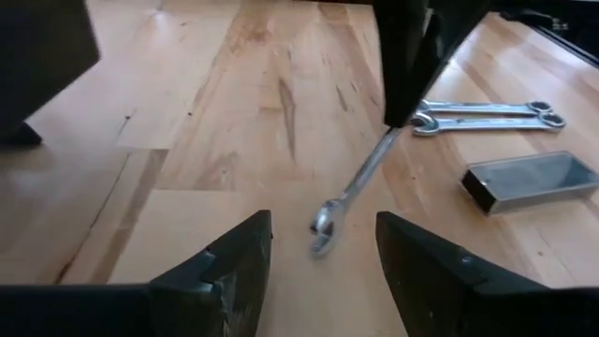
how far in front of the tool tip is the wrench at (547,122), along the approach Approx. 11.2 cm.
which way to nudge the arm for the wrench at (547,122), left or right Right.
